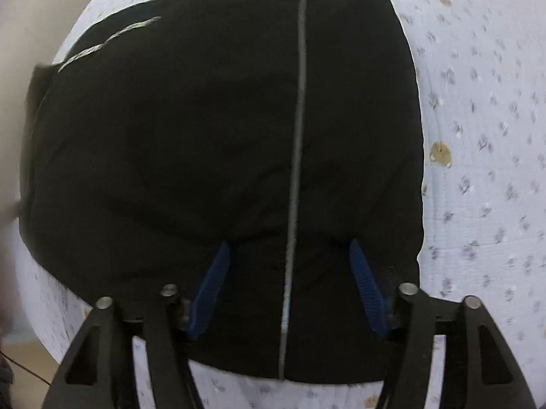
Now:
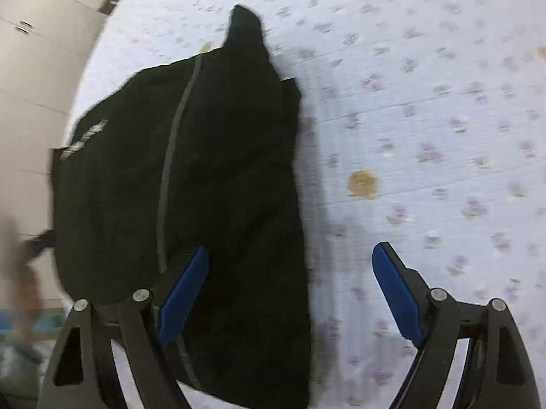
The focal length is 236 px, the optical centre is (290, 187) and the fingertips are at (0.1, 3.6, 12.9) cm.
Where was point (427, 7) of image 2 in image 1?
[485, 36]
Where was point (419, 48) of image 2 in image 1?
[479, 64]
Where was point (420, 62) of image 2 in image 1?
[479, 75]
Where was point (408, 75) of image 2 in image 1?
[471, 81]
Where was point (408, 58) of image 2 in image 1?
[472, 68]
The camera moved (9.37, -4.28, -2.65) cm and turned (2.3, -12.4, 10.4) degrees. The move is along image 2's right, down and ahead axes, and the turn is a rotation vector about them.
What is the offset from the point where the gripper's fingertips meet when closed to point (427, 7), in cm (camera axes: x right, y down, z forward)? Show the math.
Same point in image 1: (485, 36)
Lens distortion: too large to triangulate
Depth ~ 14.5 cm
Right of the camera ~ 13.1 cm
Down from the camera ~ -17.1 cm
From the fingertips = (right, down, depth) - fingertips = (13.1, -17.1, 14.5) - (0.1, 3.6, 12.9) = (13.0, -20.7, 1.6) cm
Between the fingers? no
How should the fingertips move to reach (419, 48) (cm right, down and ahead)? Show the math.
Same point in image 1: (479, 64)
Lens distortion: too large to triangulate
Depth ~ 14.8 cm
Right of the camera ~ 10.7 cm
Down from the camera ~ -11.5 cm
From the fingertips = (right, down, depth) - fingertips = (10.7, -11.5, 14.8) - (0.1, 3.6, 12.9) = (10.6, -15.1, 1.9) cm
Between the fingers? no
